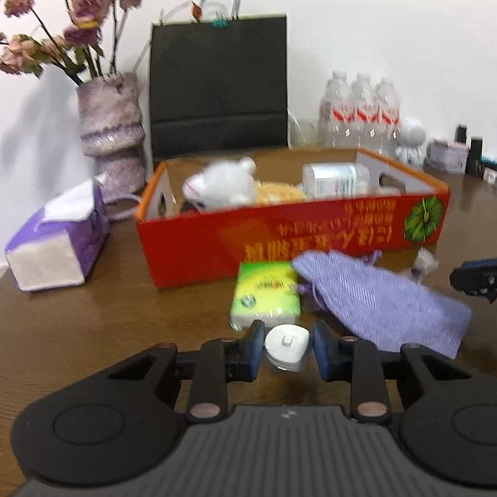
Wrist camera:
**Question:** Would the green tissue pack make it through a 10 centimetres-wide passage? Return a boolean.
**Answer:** True

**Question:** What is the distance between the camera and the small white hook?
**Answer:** Around 13.3 centimetres

